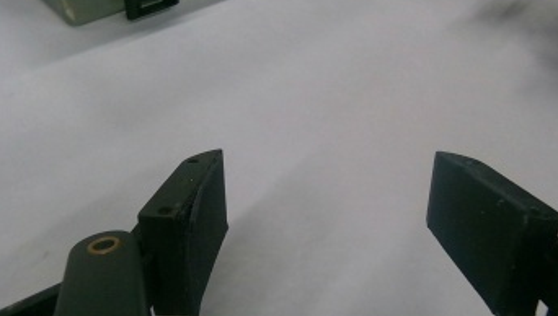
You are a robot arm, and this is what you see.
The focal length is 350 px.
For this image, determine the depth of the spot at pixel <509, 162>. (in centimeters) 19.1
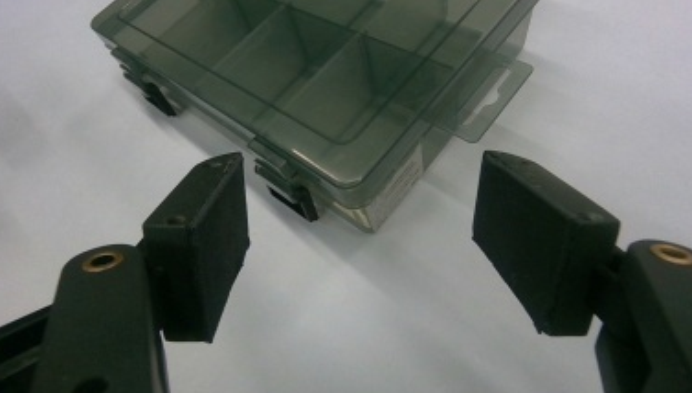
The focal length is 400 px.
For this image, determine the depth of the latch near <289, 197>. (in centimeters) 16.1
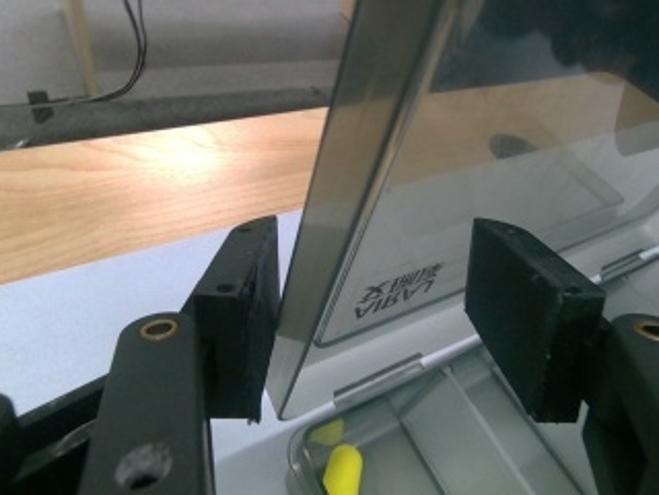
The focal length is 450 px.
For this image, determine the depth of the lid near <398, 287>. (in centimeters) 10.9
